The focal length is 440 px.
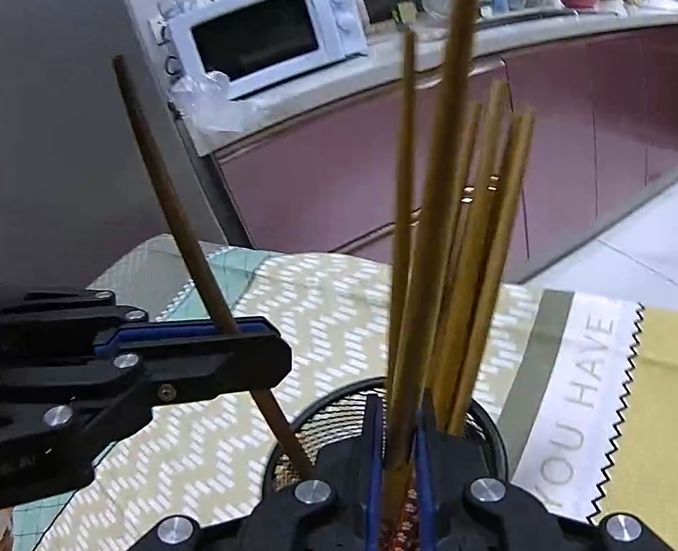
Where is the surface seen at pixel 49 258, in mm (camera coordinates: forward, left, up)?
(669, 522, 36)

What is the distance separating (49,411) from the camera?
7.9 cm

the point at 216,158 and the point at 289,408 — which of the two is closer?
the point at 289,408

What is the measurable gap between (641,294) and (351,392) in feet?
4.415

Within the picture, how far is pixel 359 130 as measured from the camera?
0.893 meters

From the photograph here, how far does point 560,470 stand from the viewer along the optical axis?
199 mm

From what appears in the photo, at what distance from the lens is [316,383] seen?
31.7cm

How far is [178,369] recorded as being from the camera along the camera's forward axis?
115 mm

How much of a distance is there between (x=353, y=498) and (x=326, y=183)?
0.871 m

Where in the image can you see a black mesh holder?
[470, 434]

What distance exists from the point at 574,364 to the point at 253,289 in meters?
0.296

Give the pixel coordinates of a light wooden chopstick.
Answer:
[442,176]

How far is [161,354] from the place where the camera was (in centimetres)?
11.8

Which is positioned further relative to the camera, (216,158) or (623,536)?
(216,158)

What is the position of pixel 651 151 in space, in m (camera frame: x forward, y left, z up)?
(1.344, -1.187, 0.506)

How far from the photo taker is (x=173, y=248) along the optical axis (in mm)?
567

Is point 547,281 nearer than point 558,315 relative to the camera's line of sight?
No

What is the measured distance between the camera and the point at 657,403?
7.93 inches

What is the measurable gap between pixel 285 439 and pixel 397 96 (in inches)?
34.41
